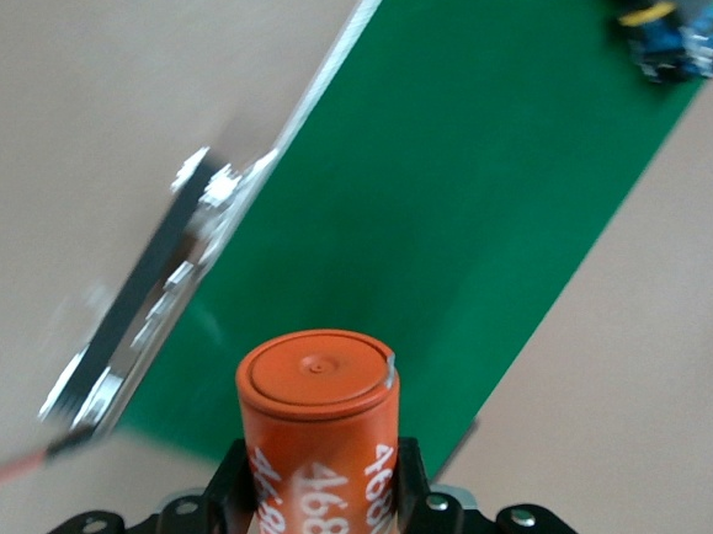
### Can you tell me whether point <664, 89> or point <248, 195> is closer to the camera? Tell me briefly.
Point <248, 195>, I think.

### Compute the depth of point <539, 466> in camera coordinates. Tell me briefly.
Maybe 354 mm.

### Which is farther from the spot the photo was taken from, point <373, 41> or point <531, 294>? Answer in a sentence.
It's point <531, 294>.

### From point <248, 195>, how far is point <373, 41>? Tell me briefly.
About 75 mm.

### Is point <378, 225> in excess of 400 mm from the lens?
No

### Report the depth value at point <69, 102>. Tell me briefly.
About 223 mm.

